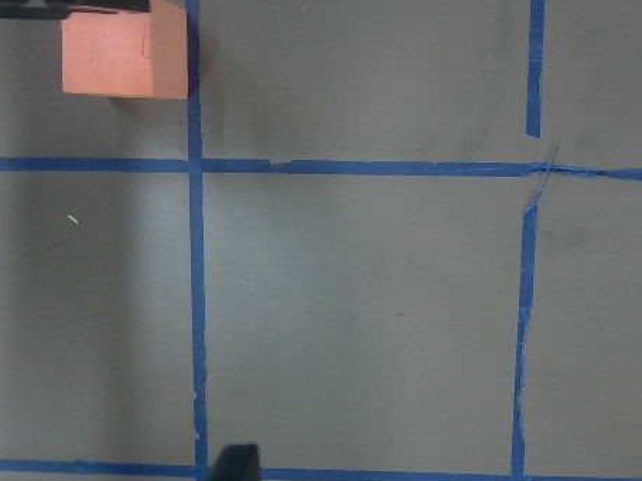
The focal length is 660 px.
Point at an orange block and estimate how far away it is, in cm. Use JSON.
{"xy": [123, 54], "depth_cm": 41.7}
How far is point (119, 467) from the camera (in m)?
0.53
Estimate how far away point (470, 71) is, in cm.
47.4
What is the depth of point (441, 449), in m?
0.52
